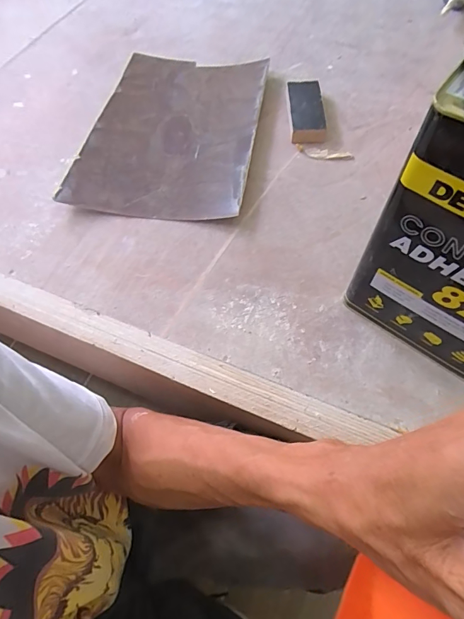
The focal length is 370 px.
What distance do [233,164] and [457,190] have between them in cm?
35.1

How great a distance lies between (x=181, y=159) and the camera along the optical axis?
56.3cm

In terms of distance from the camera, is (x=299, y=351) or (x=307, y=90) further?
(x=307, y=90)

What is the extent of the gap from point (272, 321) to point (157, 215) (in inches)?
8.66

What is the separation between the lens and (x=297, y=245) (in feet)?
1.570

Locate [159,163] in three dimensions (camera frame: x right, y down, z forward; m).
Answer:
(-0.110, -0.222, 0.560)

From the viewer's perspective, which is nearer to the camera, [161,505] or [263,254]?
[161,505]

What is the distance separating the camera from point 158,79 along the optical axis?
0.661 metres

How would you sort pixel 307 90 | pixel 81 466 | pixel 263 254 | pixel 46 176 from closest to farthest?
pixel 81 466
pixel 263 254
pixel 46 176
pixel 307 90

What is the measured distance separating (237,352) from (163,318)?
9.6 centimetres

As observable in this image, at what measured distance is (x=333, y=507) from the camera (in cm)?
16.9

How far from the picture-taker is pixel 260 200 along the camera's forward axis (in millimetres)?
519

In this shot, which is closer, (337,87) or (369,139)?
(369,139)

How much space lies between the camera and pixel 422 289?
32.9cm

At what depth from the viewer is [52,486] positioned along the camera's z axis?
0.280m

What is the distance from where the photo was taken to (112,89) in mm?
639

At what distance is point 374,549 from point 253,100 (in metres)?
0.629

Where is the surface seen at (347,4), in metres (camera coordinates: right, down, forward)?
(0.257, -0.678, 0.821)

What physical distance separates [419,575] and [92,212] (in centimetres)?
51.3

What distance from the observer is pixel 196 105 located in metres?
0.626

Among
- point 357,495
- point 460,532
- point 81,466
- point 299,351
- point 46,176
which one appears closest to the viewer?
point 460,532

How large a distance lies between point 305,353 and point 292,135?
1.169 feet

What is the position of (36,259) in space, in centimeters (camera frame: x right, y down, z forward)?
(-25.4, -6.5, 48.1)
